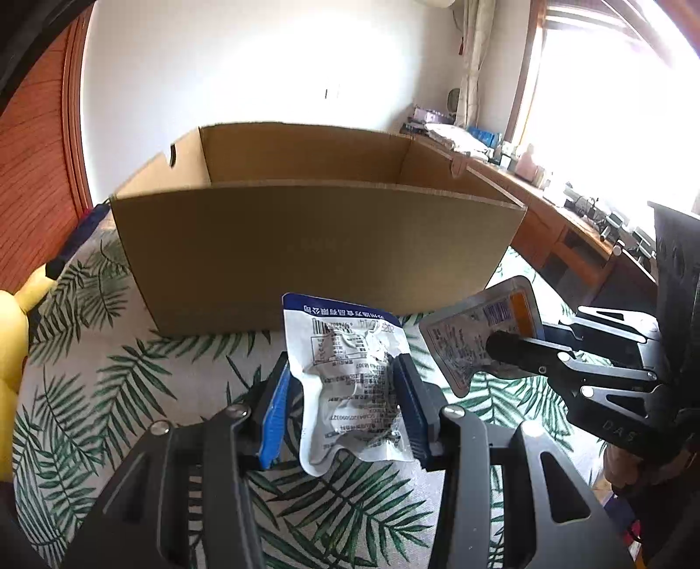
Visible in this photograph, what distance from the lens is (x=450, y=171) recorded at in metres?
0.279

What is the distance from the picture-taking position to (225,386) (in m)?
0.164

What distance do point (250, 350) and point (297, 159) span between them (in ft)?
0.848

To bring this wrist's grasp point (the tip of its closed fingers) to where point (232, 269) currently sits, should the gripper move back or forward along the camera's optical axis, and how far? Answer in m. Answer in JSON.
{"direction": "forward", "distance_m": 0.023}

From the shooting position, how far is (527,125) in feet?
4.276

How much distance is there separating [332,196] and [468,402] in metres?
0.178

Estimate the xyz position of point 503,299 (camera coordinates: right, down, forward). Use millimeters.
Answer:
(97, 5, 149)

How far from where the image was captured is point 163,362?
0.164 m

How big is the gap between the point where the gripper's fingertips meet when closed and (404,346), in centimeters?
3.0

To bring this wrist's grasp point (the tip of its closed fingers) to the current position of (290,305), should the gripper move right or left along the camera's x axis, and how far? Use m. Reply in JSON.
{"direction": "left", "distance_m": 0.027}

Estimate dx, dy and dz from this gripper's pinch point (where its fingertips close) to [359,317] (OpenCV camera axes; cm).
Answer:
(0.6, -2.2, 0.3)

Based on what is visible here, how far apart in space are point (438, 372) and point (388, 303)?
0.071 m

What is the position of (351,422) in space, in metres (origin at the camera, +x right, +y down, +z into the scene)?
(0.002, 0.055, 0.103)

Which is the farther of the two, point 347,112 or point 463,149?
point 347,112

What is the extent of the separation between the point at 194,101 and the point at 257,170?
169.9 cm

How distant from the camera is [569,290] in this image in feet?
3.102

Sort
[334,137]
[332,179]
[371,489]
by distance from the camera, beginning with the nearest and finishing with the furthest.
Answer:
[371,489]
[334,137]
[332,179]

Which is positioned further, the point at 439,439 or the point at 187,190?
the point at 187,190

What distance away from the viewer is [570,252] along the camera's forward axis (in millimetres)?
907

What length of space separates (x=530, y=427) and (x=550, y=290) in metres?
0.374

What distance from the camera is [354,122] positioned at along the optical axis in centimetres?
178.4

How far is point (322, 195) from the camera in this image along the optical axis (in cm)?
13.5

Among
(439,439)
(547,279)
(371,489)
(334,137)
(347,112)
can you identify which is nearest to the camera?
(439,439)

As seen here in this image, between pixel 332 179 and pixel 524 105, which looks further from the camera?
pixel 524 105

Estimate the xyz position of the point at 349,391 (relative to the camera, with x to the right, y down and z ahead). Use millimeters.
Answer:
(0, 42, 106)

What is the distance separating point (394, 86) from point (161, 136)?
5.812 ft

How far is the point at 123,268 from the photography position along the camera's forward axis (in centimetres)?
22.3
